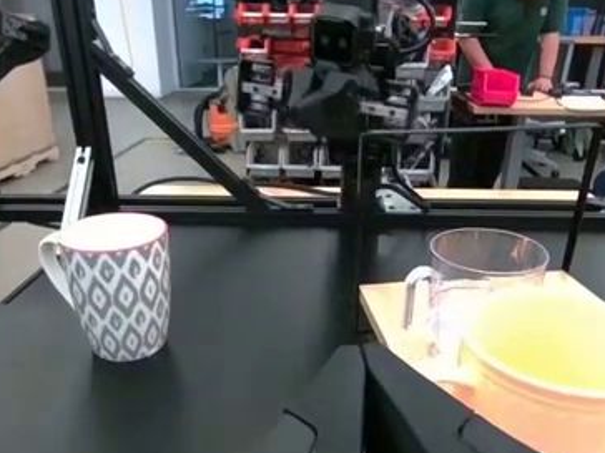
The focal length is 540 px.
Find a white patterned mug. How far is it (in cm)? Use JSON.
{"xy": [102, 256], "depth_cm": 39.6}
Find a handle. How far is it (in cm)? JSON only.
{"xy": [424, 272], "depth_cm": 32.6}
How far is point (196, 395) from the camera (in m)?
0.41
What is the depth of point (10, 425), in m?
0.38
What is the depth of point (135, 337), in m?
0.44
